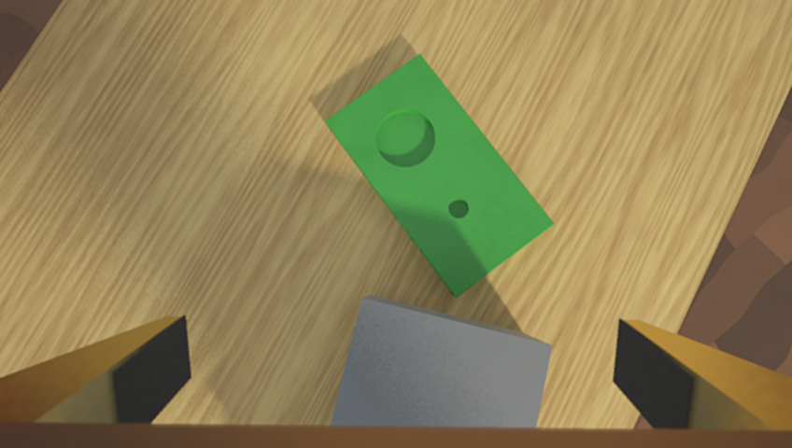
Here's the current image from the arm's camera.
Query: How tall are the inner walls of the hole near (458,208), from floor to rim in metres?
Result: 0.005
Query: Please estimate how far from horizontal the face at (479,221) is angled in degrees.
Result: 0
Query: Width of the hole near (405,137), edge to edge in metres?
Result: 0.029
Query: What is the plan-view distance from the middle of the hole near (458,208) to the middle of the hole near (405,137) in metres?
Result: 0.043
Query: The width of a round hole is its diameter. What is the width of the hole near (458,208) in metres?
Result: 0.010
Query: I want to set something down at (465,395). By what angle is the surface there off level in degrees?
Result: 0
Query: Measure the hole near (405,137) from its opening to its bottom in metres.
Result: 0.004
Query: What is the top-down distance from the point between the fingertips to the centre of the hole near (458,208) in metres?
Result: 0.057
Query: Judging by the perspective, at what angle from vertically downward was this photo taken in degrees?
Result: 7
